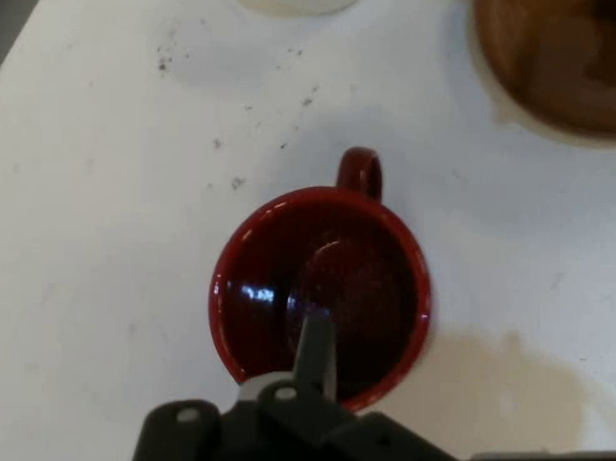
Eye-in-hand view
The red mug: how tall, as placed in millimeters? Its top is 90mm up.
